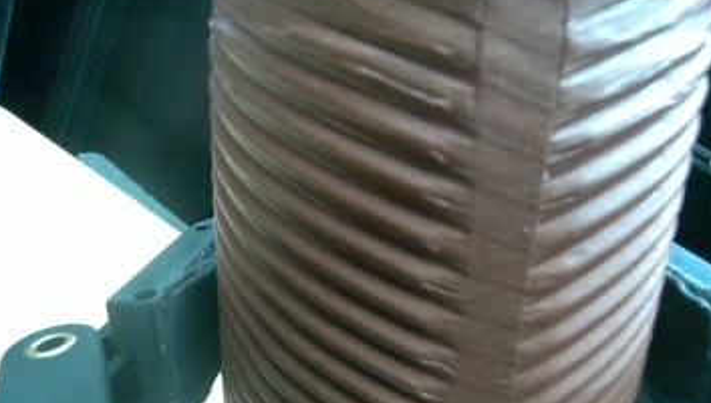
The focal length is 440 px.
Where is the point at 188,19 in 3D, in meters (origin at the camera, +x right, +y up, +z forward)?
(-0.411, 0.449, 1.103)

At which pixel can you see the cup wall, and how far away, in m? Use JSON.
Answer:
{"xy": [458, 224], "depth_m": 0.048}

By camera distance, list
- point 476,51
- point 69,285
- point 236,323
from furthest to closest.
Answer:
point 69,285, point 236,323, point 476,51

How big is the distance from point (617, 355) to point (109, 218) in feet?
1.499

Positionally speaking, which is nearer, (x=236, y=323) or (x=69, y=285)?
(x=236, y=323)

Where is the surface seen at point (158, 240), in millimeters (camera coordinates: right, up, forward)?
(-193, -39, 433)

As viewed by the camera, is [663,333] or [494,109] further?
[663,333]

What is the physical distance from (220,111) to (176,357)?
4.0cm

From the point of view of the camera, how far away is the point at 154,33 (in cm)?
115.3

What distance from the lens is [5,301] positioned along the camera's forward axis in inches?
11.68

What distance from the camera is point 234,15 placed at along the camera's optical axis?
2.18 inches

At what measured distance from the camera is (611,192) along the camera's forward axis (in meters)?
0.050

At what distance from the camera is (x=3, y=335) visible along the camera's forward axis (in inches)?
10.86

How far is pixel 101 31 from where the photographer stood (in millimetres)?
1203

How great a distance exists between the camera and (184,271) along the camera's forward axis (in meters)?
0.075

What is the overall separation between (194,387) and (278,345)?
0.027 metres

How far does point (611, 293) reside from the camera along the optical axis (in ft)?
0.178

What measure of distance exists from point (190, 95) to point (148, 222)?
79.2 centimetres
